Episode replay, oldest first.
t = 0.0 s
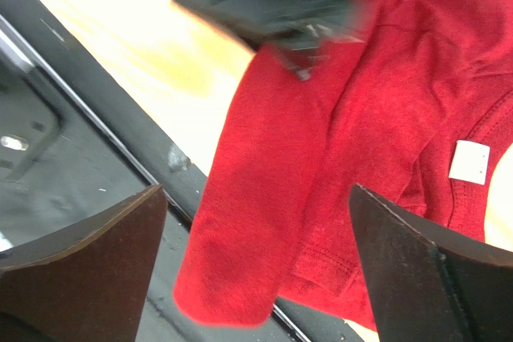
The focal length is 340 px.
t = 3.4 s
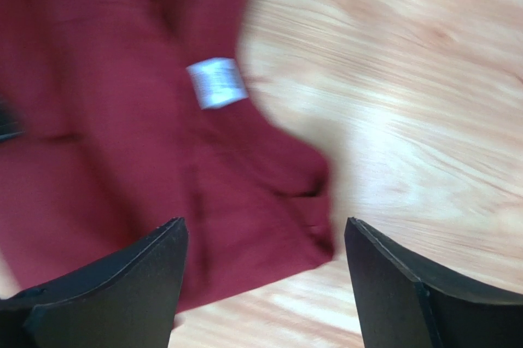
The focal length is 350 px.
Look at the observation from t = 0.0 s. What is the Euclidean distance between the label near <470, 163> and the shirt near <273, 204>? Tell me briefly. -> The distance is about 13.5 cm.
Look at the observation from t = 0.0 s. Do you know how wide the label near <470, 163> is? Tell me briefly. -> Maybe 2.1 cm.
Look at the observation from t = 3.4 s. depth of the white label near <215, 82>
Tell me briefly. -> 20.9 cm, roughly.
